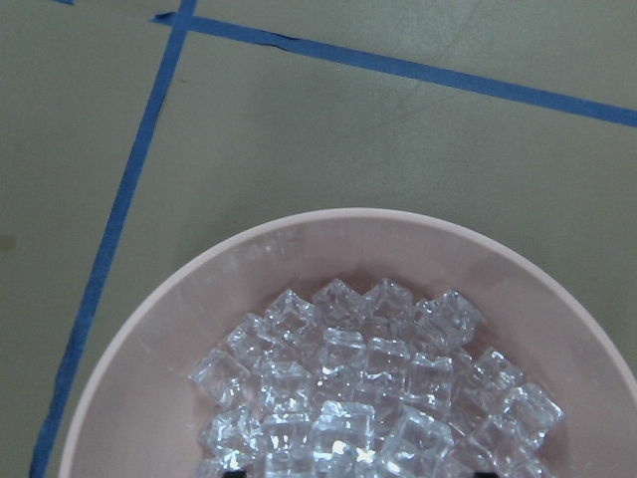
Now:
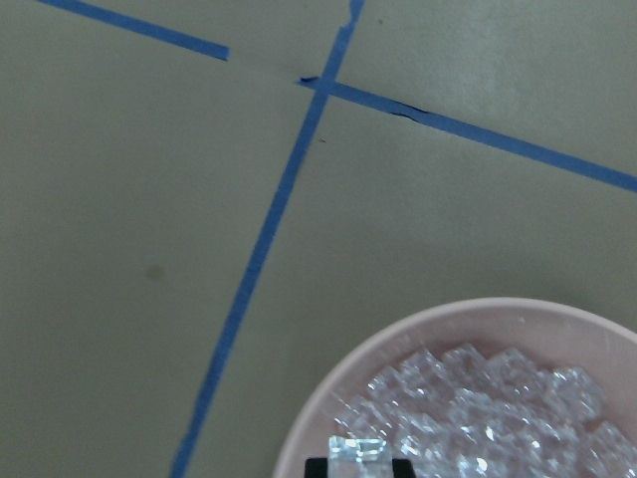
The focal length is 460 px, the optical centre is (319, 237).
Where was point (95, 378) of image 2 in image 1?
out of view
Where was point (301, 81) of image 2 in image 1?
[155, 18]
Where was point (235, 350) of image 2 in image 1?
[98, 317]
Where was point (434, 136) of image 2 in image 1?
[304, 64]
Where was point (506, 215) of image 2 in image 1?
[386, 142]
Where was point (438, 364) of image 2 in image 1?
[306, 304]
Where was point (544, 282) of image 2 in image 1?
[432, 209]
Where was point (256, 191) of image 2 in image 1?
[112, 142]
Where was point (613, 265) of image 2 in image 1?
[506, 184]
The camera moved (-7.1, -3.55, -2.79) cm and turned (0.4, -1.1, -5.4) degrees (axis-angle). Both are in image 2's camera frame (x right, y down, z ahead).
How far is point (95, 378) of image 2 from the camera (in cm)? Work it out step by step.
Match in image 1: out of view, so can't triangulate
Estimated depth ≈ 29.2 cm
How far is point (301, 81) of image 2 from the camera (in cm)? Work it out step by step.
Match in image 1: (155, 18)
Lens distortion: small
With the camera's turn undone = (155, 18) rotated by (-0.4, 1.1, 5.4) degrees = (186, 9)
Parallax in x = 186 − 301 = -115 px
Pixels from centre = 186 − 319 = -133 px
Depth = (focal length × move right − pixels from centre × move ahead) / parallax = (460 × (-7.1) − (-133) × (-2.79)) / (-115) = (-3266 − 371.07) / (-115) = -3637.07 / (-115) = 31.6 cm
